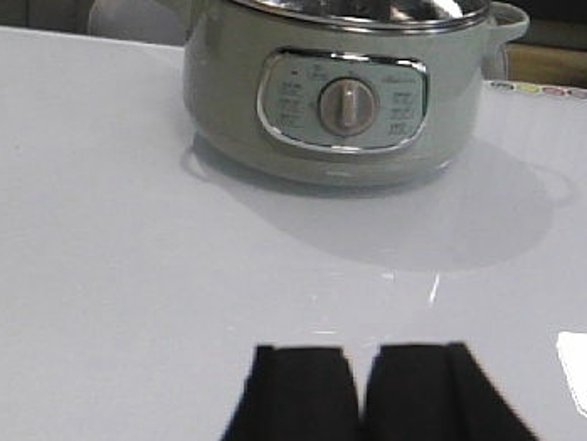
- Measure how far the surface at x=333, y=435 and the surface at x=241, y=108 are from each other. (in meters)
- 0.511 meters
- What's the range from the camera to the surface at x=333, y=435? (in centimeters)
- 10.0 centimeters
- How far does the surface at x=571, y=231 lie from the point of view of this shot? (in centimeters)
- 61.7 centimeters
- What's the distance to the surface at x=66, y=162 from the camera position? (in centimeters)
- 64.1 centimeters
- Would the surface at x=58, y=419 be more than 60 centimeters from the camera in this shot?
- no
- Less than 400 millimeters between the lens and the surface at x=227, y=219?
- no
